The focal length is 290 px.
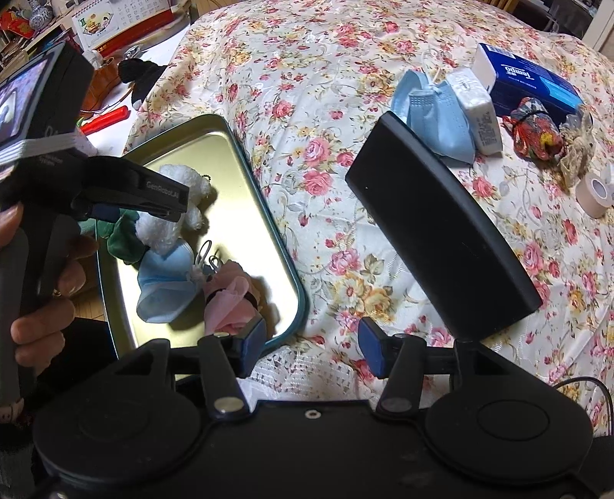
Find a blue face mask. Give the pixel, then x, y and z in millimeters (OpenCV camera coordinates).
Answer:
[165, 284], at (-133, 28, 230)

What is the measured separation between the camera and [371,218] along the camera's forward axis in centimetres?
21.9

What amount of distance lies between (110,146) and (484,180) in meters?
0.523

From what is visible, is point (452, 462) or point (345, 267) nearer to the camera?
point (452, 462)

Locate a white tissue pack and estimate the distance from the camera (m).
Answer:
(476,111), 0.179 m

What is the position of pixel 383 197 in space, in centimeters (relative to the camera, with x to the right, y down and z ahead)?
(4.9, -4.0, 19.8)

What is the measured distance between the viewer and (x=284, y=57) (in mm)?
298

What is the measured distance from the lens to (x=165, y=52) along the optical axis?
1.523 feet

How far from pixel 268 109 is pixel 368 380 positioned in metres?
0.279

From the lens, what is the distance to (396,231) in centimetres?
19.9

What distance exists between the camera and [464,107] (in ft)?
0.595

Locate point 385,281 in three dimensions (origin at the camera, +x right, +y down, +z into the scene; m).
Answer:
(0.051, 0.021, 0.205)

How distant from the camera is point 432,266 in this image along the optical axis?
181mm

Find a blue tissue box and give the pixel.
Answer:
(533, 81)

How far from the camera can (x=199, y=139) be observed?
1.103 ft

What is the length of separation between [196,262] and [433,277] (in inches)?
8.08

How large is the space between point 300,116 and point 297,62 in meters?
0.099

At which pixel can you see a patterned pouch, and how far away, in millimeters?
(533,131), 200 millimeters

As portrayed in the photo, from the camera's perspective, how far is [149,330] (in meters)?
0.254

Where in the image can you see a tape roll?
(595, 192)

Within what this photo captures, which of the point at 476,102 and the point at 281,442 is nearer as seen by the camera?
the point at 281,442

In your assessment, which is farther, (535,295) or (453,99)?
(453,99)

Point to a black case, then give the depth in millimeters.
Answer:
[441,238], 169 millimeters
